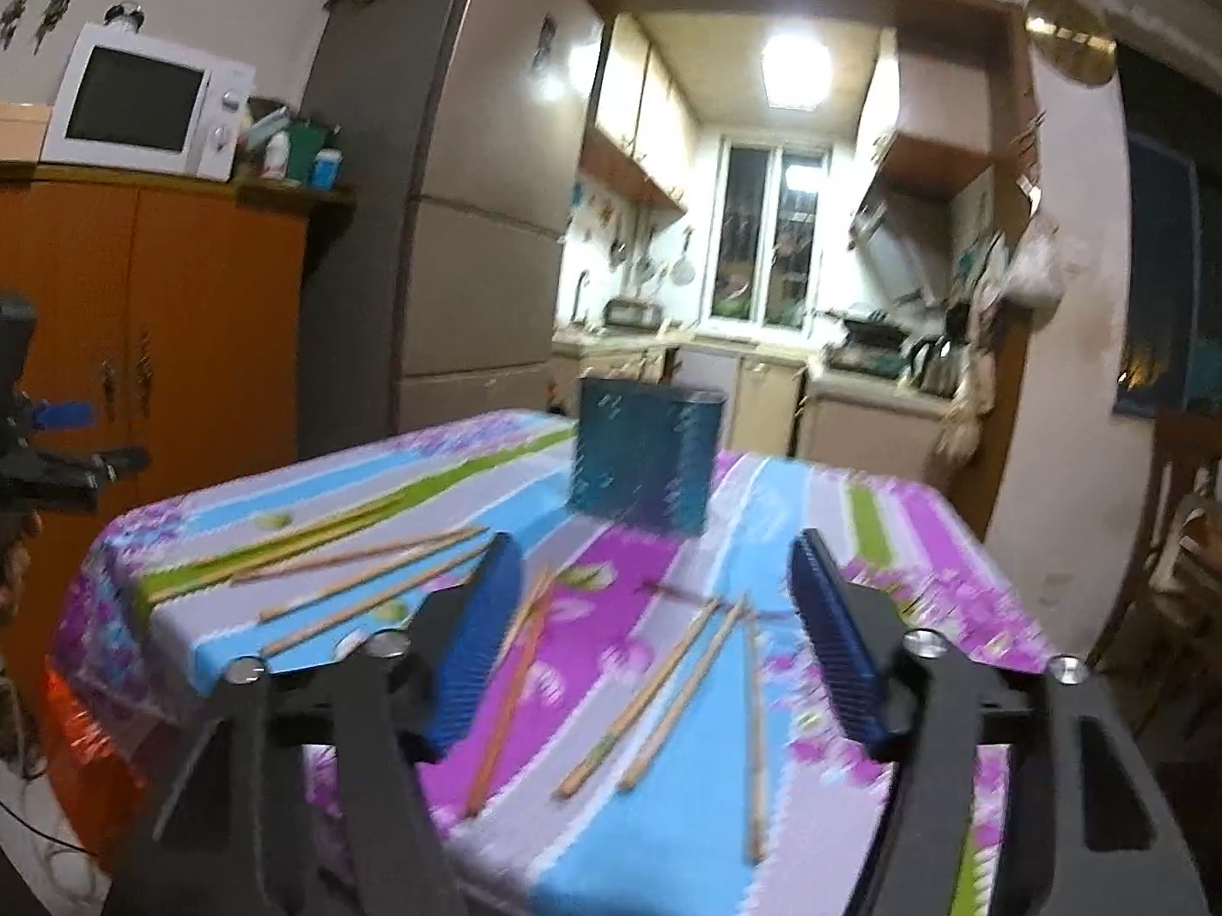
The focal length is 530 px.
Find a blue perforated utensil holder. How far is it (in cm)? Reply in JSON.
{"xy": [647, 439], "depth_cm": 49.6}
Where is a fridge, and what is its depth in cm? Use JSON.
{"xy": [457, 83], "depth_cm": 86.0}
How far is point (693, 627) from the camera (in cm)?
34.2
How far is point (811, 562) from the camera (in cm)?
10.3
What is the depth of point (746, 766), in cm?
21.3
